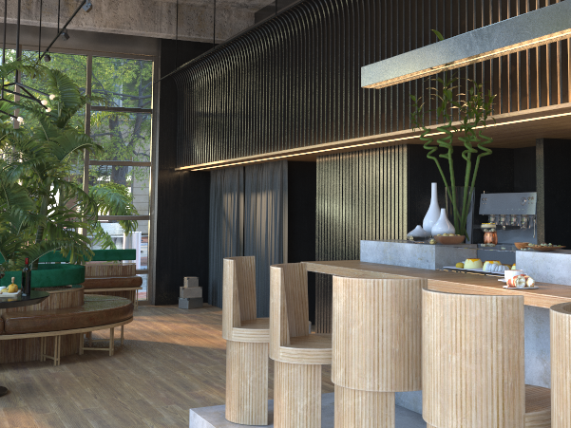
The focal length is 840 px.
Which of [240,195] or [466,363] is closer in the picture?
[466,363]

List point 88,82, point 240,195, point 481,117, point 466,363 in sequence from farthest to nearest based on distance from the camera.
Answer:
1. point 88,82
2. point 240,195
3. point 481,117
4. point 466,363

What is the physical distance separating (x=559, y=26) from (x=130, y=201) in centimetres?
982

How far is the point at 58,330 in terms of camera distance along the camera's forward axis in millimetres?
8111

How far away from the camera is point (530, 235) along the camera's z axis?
7.39 metres

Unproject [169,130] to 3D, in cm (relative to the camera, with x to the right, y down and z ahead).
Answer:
(-175, -128, 1309)

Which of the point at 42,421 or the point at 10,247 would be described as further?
the point at 10,247

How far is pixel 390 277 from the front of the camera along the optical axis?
485cm

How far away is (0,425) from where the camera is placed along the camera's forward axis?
595 centimetres

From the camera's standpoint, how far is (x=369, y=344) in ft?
12.1

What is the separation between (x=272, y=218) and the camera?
1065cm

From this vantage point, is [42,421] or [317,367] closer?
[317,367]

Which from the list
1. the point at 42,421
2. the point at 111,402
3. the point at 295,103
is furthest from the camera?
the point at 295,103

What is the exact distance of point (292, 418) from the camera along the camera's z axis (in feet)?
14.6

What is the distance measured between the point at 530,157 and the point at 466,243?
277 cm

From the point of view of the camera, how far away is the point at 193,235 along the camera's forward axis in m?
13.3

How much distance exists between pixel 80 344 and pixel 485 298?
6.47 metres

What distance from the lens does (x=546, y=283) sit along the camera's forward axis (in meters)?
4.14

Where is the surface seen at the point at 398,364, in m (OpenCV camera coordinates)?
(0.49, 0.65, 3.66)

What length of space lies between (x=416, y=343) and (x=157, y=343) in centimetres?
608

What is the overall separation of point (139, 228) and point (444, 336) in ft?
34.6

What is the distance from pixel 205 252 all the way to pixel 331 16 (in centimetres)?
612

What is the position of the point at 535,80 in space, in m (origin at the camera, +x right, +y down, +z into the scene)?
(1.59, -0.85, 5.19)
